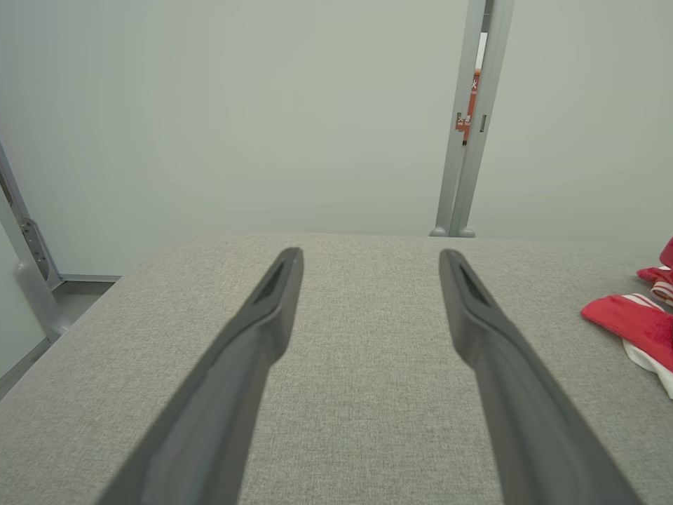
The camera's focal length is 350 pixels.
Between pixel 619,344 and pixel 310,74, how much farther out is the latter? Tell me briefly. Approximately 14.4 inches.
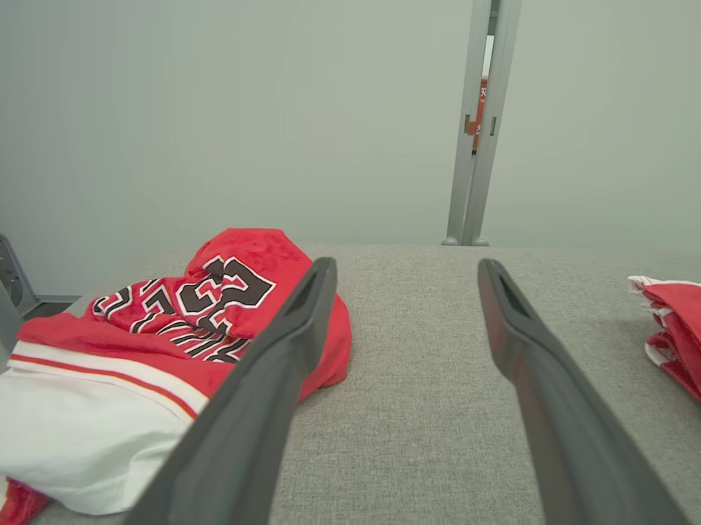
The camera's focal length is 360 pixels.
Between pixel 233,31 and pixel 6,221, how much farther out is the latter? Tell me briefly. Approximately 8.4 inches.
